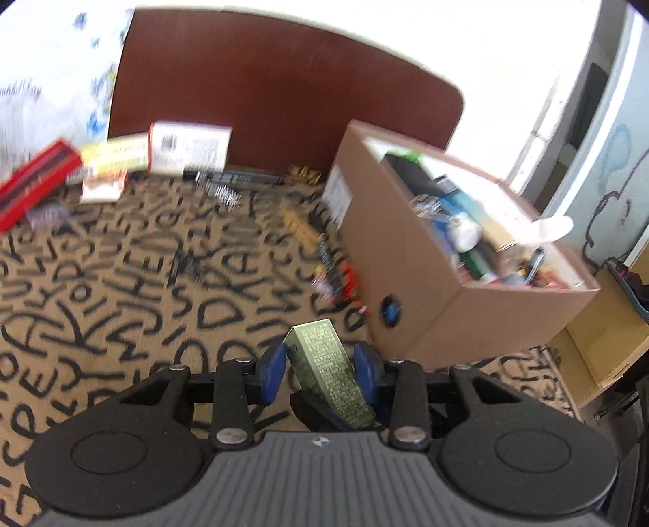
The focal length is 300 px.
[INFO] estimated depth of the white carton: 13 in.
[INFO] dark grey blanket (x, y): Not in this picture.
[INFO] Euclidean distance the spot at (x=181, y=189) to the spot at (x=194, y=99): 5 in.
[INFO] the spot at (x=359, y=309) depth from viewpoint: 10 in.
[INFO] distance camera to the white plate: No white plate in this image.
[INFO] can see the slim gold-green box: Yes.
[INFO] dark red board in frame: Yes.
